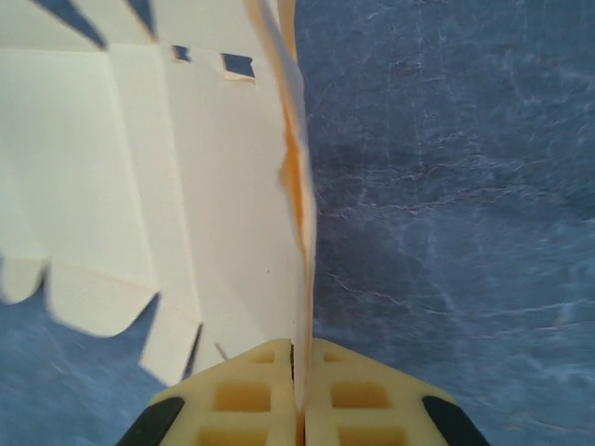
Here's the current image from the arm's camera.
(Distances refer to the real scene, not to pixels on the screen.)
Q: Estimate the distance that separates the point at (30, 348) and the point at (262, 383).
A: About 27.5 cm
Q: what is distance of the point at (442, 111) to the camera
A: About 20.4 cm
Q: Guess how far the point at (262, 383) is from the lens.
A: About 6.9 cm
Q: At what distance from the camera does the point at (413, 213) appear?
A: About 20.2 cm
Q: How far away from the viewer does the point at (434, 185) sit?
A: About 20.0 cm
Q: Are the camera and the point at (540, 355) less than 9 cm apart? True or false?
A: False
